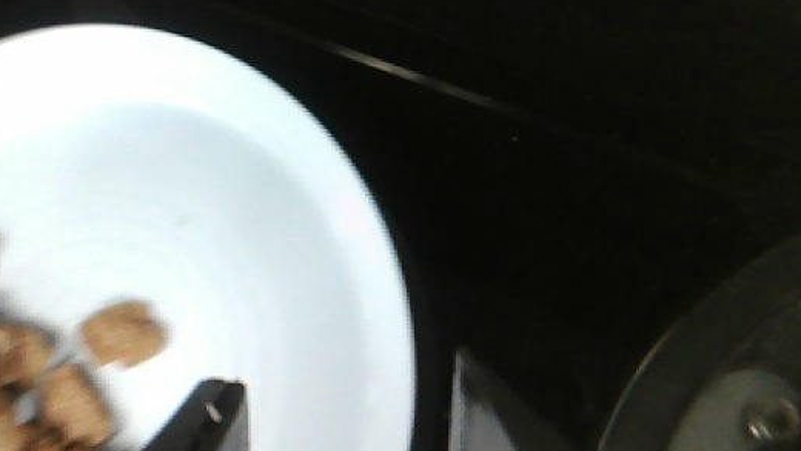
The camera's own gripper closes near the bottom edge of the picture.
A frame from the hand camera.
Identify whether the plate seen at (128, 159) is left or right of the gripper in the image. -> That's left.
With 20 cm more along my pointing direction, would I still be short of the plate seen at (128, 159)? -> no
